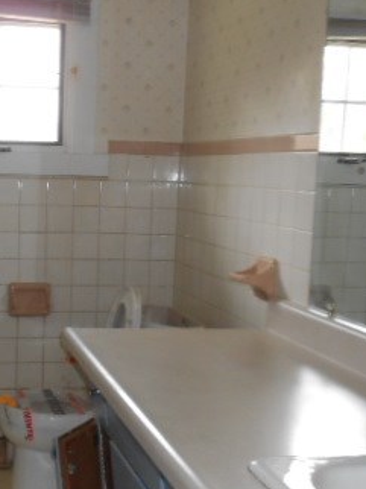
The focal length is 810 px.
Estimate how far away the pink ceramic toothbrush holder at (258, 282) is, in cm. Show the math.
Edge pixels: (230, 277), (281, 277)
Physical size ≈ 15.3 cm
Size in the image = 281 - 230 = 51 px
Depth = focal length · physical size / size in the image = 810 · 15.3 / 51 = 243.0 cm
